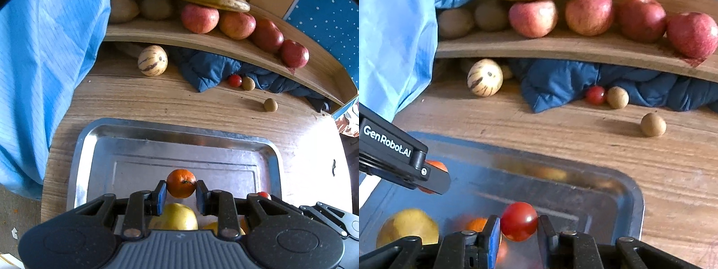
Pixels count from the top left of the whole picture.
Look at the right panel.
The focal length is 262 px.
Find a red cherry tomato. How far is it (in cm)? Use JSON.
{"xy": [519, 221], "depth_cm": 13.2}
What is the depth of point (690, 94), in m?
0.271
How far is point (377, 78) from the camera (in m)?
0.334
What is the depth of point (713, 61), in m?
0.244
